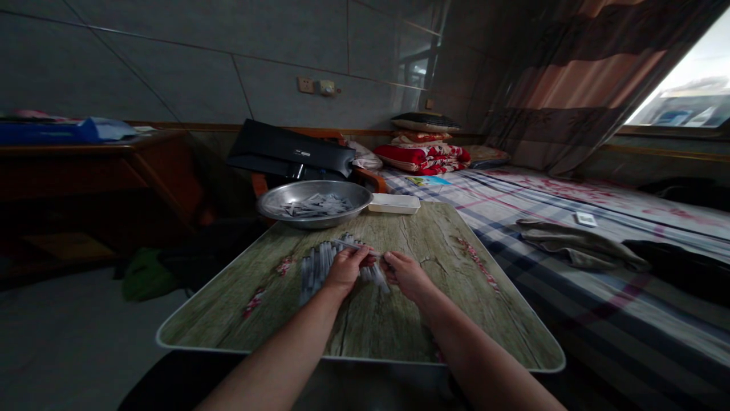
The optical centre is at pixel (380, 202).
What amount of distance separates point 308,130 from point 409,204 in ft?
3.241

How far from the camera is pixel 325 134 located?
124.7 cm

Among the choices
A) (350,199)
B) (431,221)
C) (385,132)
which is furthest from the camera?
(385,132)

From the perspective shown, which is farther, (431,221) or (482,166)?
(482,166)

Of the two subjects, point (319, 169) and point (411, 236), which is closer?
point (411, 236)

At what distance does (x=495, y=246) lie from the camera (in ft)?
2.064

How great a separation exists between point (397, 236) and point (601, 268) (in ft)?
1.954

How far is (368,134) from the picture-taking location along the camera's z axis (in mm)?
1482

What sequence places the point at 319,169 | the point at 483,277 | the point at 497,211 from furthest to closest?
the point at 319,169, the point at 497,211, the point at 483,277

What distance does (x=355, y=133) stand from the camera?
4.604 ft

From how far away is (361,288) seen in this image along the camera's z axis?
385mm

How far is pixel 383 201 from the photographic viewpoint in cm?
79.4

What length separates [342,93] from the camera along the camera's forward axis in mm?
1182

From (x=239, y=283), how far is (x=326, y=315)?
0.766ft

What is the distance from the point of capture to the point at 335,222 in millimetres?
591

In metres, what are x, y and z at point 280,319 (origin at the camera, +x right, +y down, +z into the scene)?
(-0.177, 0.275, 0.314)

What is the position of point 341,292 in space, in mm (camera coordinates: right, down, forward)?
(-69, 212, 315)

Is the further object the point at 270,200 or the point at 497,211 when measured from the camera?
the point at 497,211

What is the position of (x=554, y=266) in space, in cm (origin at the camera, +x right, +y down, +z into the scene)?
(52.4, 25.5, 53.0)

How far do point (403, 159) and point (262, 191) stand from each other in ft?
2.977

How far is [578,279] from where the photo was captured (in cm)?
49.7

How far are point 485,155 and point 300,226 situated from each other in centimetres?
185.1

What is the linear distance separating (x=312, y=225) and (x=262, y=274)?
0.731 feet
